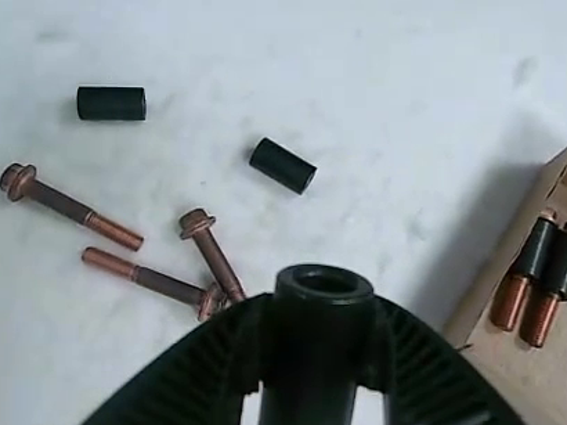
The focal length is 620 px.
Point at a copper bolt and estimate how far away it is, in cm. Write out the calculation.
Position in the image: (194, 223)
Edge pixels: (191, 210), (223, 290)
Size in the image = √((223 − 191)² + (290 − 210)²) = 86 px
Real size ≈ 4.3 cm
Depth = focal length × real size ÷ size in the image = 620 × 4.3 ÷ 86 = 31.0 cm
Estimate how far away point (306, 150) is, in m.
0.35
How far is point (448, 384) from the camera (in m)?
0.10
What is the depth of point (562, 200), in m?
0.37
